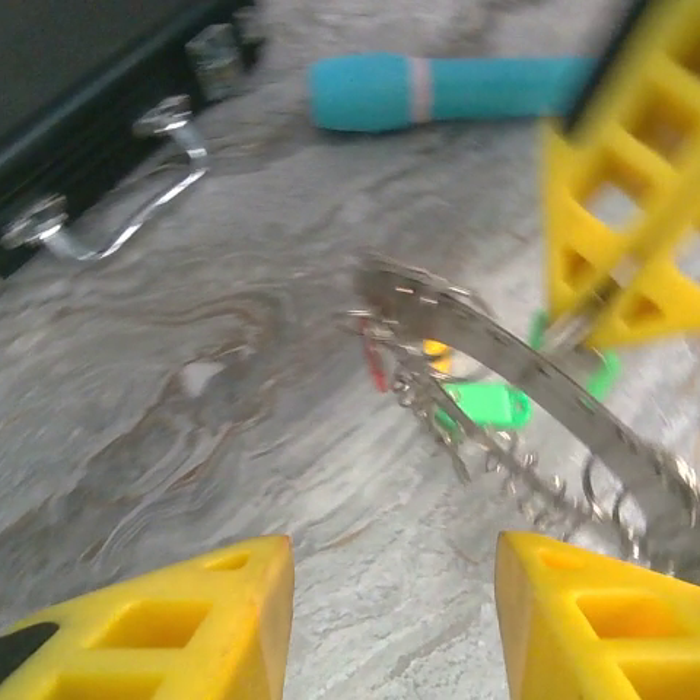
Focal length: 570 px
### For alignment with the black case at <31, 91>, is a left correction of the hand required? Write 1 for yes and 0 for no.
1

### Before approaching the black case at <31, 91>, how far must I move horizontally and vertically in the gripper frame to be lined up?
19 cm left / 7 cm up

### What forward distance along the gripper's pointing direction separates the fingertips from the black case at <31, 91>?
26 cm

